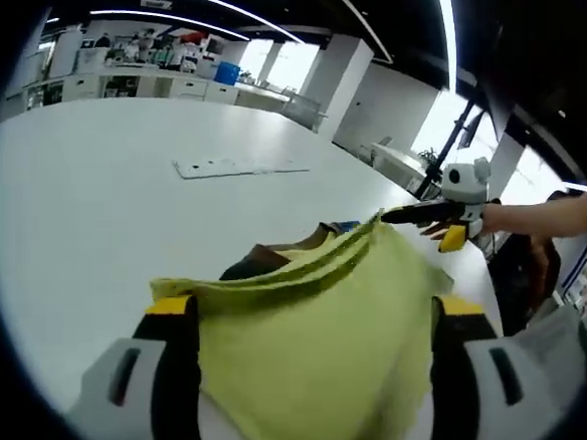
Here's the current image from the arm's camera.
camera-to-point x=367, y=49 distance (metres): 3.30
dist point x=363, y=378 to point x=278, y=359 (metres): 0.07
point x=278, y=359 z-depth (metres): 0.13
point x=247, y=156-point x=446, y=103 closer to camera: point x=247, y=156
point x=255, y=50 observed depth (metres): 5.33
point x=385, y=150 depth from viewpoint (metres): 2.09
